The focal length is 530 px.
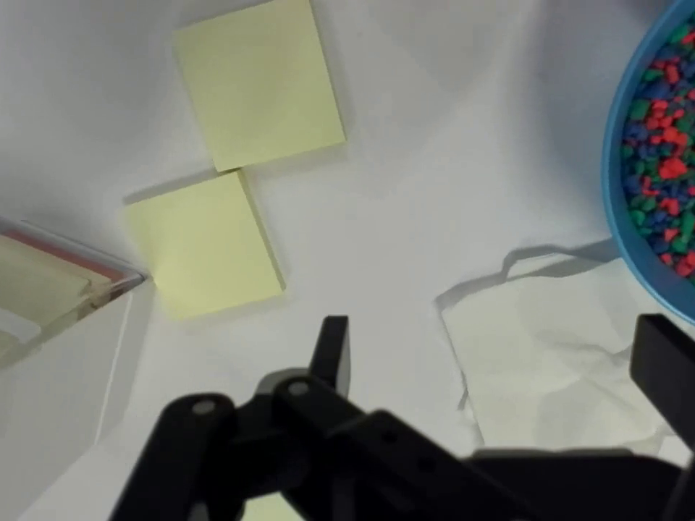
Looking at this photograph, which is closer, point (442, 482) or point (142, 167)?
point (442, 482)

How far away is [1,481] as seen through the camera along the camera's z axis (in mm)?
267

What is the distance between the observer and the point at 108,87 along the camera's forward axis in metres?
0.32

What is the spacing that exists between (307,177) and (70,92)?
0.15m

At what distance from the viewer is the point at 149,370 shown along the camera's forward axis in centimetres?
37.5

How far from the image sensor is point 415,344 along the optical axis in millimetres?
333

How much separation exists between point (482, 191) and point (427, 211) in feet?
0.11

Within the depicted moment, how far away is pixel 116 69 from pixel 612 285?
0.31m

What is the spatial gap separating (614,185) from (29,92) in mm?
327

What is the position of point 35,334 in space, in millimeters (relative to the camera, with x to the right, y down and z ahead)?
(-141, 34, 256)

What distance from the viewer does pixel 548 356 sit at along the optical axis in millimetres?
316

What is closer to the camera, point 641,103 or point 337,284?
point 641,103

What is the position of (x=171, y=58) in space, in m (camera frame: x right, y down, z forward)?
(-0.097, -0.112, 0.305)

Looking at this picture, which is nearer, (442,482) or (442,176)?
(442,482)

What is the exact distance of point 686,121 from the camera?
0.23m

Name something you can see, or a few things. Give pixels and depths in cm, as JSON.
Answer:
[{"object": "napkins", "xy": [544, 362], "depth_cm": 31.7}]

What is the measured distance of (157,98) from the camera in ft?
1.03

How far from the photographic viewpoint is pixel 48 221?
0.35m
